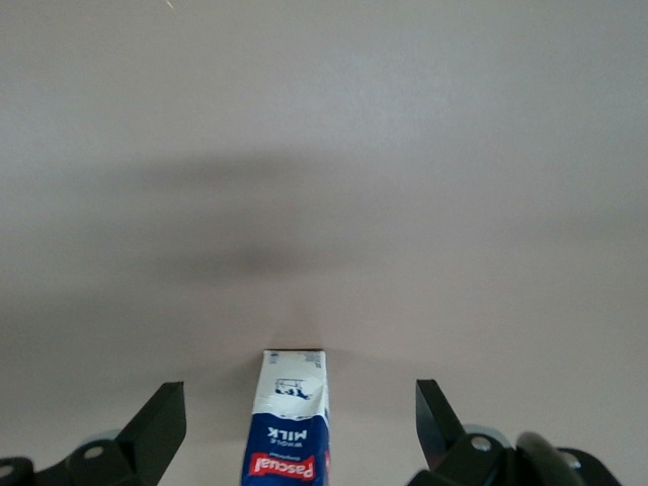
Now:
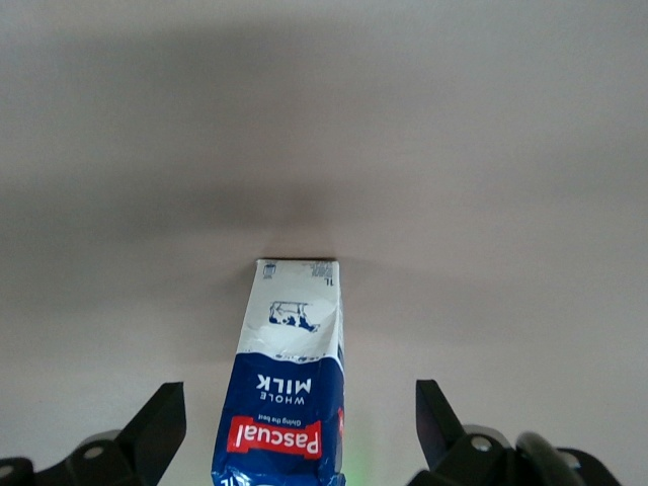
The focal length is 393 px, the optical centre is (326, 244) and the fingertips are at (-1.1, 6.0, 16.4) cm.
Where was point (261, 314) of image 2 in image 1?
[269, 387]
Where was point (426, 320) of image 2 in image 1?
[395, 399]
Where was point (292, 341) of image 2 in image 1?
[292, 406]
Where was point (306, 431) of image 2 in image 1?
[303, 463]
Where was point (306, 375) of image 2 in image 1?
[302, 427]
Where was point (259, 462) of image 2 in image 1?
[272, 481]
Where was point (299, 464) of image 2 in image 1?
[299, 483]
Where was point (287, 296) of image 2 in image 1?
[287, 375]
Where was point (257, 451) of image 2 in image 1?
[270, 474]
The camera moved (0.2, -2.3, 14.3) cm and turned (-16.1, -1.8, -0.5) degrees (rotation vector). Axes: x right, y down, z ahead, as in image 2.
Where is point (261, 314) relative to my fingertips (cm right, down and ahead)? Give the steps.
Same point in image 1: (269, 387)
Lens distortion: small
Corrected for the turn = (269, 387) rotated by (16.1, 1.8, 0.5) degrees = (284, 270)
Disparity in y = 270 − 314 = -44 px
Pixels from centre = 270 − 244 = 26 px
Depth = (focal length × move down − pixels from centre × move ahead) ÷ disparity = (393 × (-2.3) − 26 × 14.3) ÷ (-44) = (-903.9 − 371.8) ÷ (-44) = -1275.7 ÷ (-44) = 29.0 cm
Right of the camera = (x − centre x) × depth ÷ focal length = (261 − 326) × 29.0 ÷ 393 = -4.8 cm
Down from the camera = (y − centre y) × depth ÷ focal length = (314 − 244) × 29.0 ÷ 393 = 5.2 cm
From the fingertips = (right, down, depth) − fingertips = (-4.8, 5.2, 29.0) − (-1.1, 6.0, 16.4) = (-3.7, -0.8, 12.6) cm
Between the fingers? no
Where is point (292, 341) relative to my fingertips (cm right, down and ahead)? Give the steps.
Same point in image 1: (292, 406)
Lens distortion: small
Corrected for the turn = (292, 406) rotated by (16.1, 1.8, 0.5) degrees = (306, 287)
Disparity in y = 287 − 341 = -54 px
Pixels from centre = 287 − 244 = 43 px
Depth = (focal length × move down − pixels from centre × move ahead) ÷ disparity = (393 × (-2.3) − 43 × 14.3) ÷ (-54) = (-903.9 − 614.9) ÷ (-54) = -1518.8 ÷ (-54) = 28.1 cm
Right of the camera = (x − centre x) × depth ÷ focal length = (292 − 326) × 28.1 ÷ 393 = -2.4 cm
Down from the camera = (y − centre y) × depth ÷ focal length = (341 − 244) × 28.1 ÷ 393 = 6.9 cm
From the fingertips = (right, down, depth) − fingertips = (-2.4, 6.9, 28.1) − (-1.1, 6.0, 16.4) = (-1.3, 0.9, 11.7) cm
Between the fingers? no
